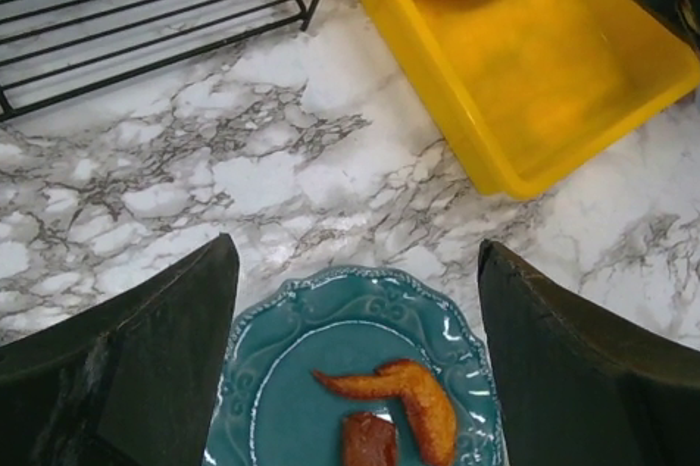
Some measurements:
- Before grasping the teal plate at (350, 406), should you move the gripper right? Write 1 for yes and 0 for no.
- 0
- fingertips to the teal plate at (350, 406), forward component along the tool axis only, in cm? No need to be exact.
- 5 centimeters
